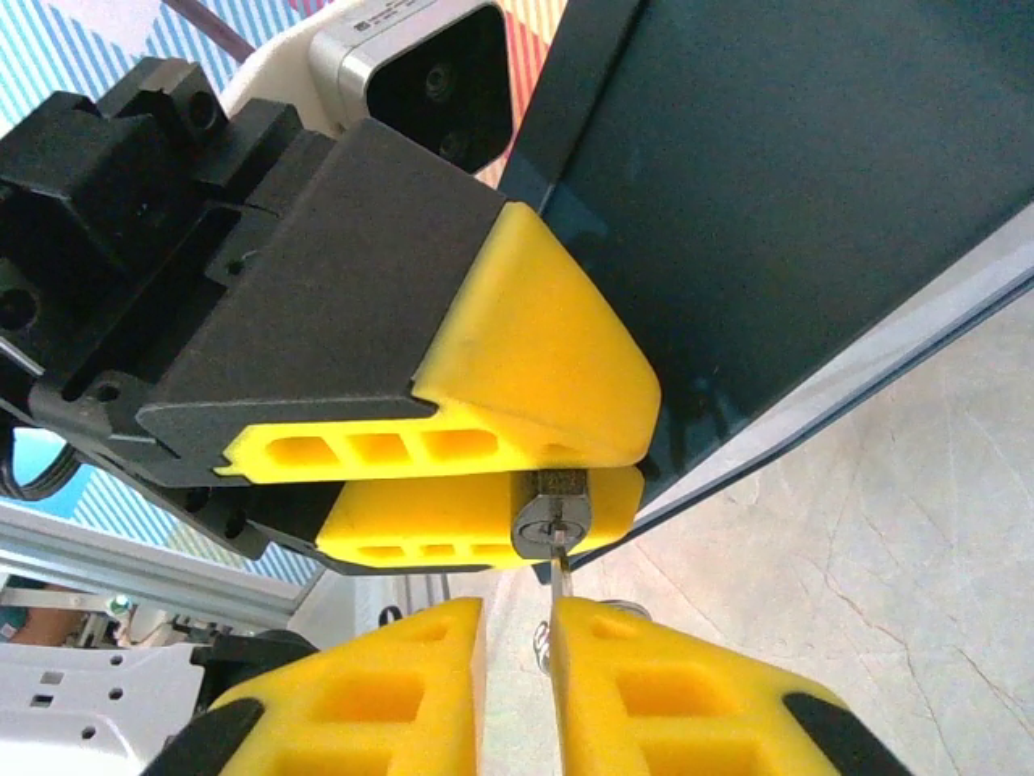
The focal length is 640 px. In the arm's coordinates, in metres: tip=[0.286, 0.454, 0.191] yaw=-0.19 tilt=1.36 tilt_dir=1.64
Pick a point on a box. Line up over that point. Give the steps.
Box: at (776, 210)
Going straight down, the gripper lands: below the image
Offset right in the image: about 0.059 m
Offset up in the image: about 0.035 m
Image right, in the arm's axes = (cos(yaw), sin(yaw)) = (cos(-0.19), sin(-0.19)) = (0.982, -0.189)
Image up, in the arm's axes = (-sin(yaw), cos(yaw)) = (0.189, 0.982)
Move = offset right * image right + offset up * image up = 0.059 * (0.982, -0.189) + 0.035 * (0.189, 0.982) = (0.065, 0.023) m
Goal = tip + move = (0.286, 0.454) + (0.065, 0.023) = (0.351, 0.477) m
Length of the move = sqrt(0.065^2 + 0.023^2) = 0.069 m
Lined up to begin with (within 0.02 m)? 0.069 >= 0.02, so no
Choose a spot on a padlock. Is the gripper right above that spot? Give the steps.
Padlock: at (553, 526)
Going straight down, the gripper lands: below the image
Offset right in the image: about 0.004 m
Offset up in the image: about 0.018 m
Image right, in the arm's axes = (cos(yaw), sin(yaw)) = (cos(-0.19), sin(-0.19)) = (0.982, -0.189)
Image up, in the arm's axes = (-sin(yaw), cos(yaw)) = (0.189, 0.982)
Move = offset right * image right + offset up * image up = 0.004 * (0.982, -0.189) + 0.018 * (0.189, 0.982) = (0.007, 0.017) m
Goal = tip + move = (0.286, 0.454) + (0.007, 0.017) = (0.293, 0.471) m
Length of the move = sqrt(0.007^2 + 0.017^2) = 0.018 m
Lined up (within 0.02 m)? 0.018 < 0.02, so yes
